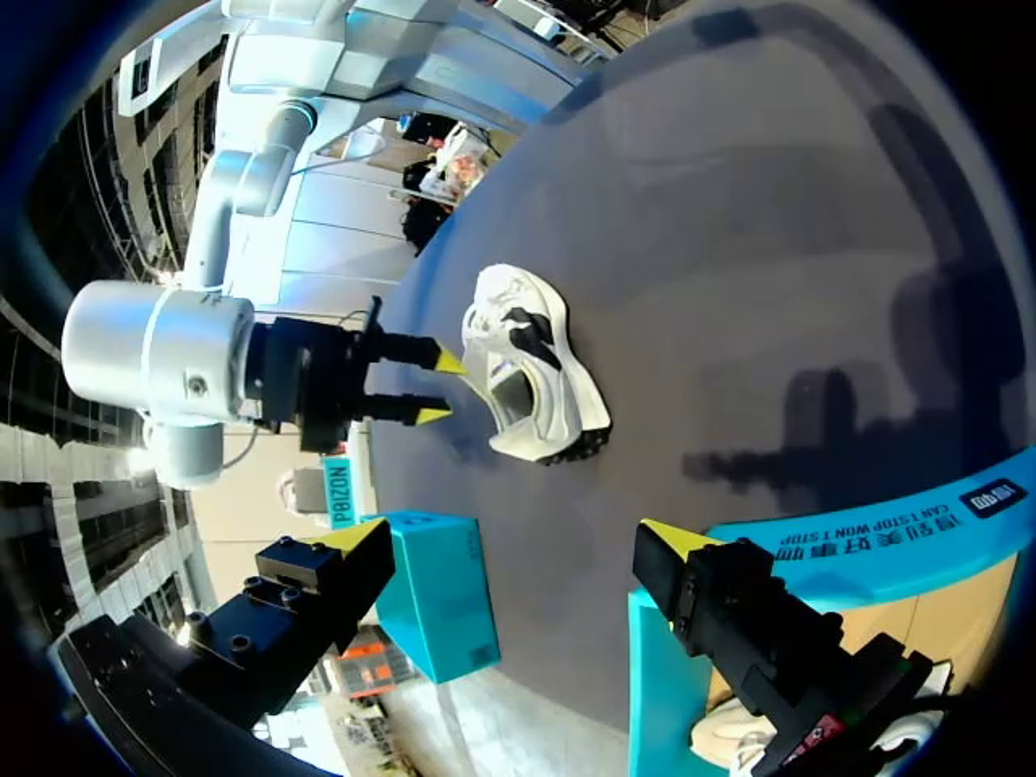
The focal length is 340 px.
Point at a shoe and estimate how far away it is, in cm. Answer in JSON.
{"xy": [541, 395], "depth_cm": 33.2}
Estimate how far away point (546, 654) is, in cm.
42.0
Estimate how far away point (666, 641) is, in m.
0.172
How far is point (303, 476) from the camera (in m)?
1.622
